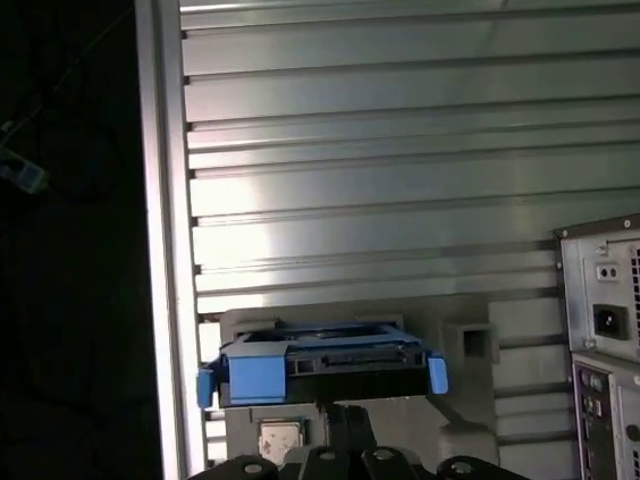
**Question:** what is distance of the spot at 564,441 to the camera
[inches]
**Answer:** 14.4in

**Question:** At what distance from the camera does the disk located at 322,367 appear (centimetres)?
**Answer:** 21.2cm

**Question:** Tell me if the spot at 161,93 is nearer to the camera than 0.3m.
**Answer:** no

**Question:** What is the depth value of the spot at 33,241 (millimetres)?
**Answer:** 1181mm

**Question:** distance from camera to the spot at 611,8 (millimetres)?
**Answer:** 394mm

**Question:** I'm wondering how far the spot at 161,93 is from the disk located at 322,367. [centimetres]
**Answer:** 28.7cm

